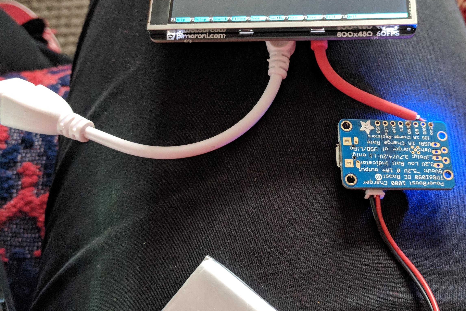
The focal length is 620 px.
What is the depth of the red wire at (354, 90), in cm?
21.6
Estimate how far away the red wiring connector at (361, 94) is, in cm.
21.6
